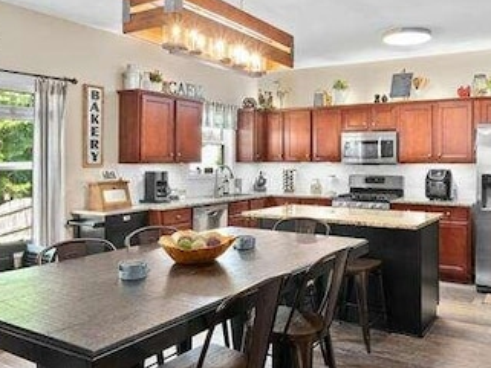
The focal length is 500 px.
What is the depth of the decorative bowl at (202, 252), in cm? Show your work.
Edges: (159, 242), (234, 242)
Actual size ≈ 37.8 cm
Apparent size = 234 − 159 = 75 px
Distance = focal length × actual size ÷ apparent size = 500 × 37.8 ÷ 75 = 252.0 cm
